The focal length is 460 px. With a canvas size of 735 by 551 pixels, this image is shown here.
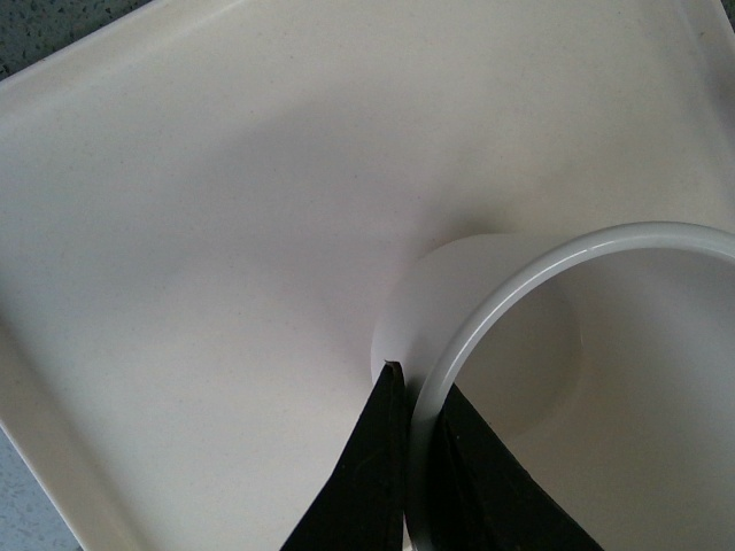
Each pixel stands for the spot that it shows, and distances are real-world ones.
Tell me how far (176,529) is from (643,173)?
9.04 inches

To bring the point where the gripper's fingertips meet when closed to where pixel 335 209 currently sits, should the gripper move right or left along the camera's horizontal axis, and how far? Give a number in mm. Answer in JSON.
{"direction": "left", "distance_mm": 21}

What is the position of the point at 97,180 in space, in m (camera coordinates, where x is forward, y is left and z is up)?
(0.167, 0.099, 0.038)

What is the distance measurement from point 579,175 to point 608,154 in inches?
0.57

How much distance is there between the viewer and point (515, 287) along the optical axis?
7.5cm

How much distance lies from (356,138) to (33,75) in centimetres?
11.8

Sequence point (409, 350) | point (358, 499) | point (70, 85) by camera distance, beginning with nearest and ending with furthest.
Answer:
point (358, 499) → point (409, 350) → point (70, 85)

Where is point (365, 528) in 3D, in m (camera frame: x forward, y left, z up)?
(0.058, 0.000, -0.031)

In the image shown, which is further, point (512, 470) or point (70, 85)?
point (70, 85)

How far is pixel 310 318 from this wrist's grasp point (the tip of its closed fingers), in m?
0.079

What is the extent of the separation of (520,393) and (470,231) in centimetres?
6.4

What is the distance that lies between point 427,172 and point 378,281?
0.046 meters

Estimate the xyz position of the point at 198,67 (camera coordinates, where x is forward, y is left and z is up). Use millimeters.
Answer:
(168, 62, 80)

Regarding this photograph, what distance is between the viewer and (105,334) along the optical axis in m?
0.169

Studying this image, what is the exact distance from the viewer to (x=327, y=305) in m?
0.175

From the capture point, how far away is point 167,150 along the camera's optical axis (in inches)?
6.64

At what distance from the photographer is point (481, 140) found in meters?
0.176

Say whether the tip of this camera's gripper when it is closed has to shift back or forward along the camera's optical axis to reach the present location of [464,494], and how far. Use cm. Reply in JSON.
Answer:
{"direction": "back", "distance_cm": 3.8}

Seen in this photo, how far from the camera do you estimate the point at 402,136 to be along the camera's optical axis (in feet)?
0.572

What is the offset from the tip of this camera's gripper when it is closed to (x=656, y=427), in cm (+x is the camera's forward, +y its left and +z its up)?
(3.1, -7.6, -2.1)

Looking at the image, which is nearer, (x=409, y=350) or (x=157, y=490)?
(x=409, y=350)

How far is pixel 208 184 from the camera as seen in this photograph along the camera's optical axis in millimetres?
170

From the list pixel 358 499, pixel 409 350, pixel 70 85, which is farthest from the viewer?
pixel 70 85

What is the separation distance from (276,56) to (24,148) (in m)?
0.097

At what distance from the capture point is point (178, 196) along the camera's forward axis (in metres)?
0.169

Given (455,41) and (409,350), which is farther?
(455,41)

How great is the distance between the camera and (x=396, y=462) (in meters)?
0.069
